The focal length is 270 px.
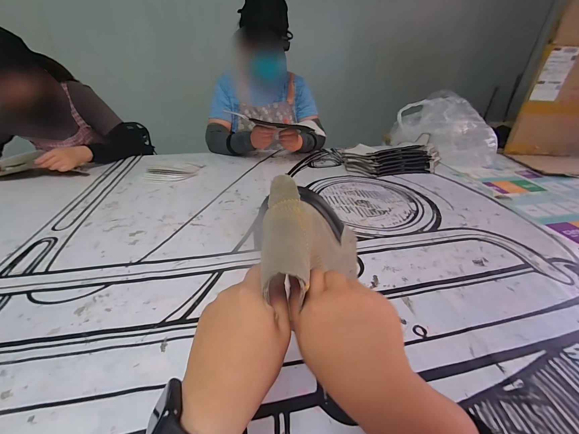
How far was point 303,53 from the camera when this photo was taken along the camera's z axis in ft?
6.796

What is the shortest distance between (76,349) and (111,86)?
223.8 cm

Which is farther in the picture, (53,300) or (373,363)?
(53,300)

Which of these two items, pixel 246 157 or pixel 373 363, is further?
pixel 246 157

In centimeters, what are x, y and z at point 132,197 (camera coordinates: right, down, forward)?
(-46.8, -5.8, 79.5)

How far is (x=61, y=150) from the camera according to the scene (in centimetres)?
86.6

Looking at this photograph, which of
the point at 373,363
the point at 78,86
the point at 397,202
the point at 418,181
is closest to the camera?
the point at 373,363

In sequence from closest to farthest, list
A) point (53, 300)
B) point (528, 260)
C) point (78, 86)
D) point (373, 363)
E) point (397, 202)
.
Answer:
point (373, 363), point (53, 300), point (528, 260), point (397, 202), point (78, 86)

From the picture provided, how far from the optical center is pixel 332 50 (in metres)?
1.986

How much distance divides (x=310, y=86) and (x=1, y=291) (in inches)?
89.70

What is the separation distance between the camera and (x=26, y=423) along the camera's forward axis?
0.315m

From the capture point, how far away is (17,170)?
2.861 feet

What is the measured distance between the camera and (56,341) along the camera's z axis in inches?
16.11

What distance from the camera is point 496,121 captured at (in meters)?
1.315

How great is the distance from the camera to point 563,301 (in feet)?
1.558

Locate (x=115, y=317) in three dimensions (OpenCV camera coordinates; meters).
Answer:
(-0.290, 0.168, 0.443)

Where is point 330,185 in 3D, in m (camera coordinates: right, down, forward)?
(0.134, -0.102, 0.875)

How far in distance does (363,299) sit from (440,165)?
969mm

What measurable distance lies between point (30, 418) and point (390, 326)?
435mm

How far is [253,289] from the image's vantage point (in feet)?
0.662

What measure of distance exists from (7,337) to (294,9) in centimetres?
221.1

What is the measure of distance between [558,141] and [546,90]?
218 millimetres
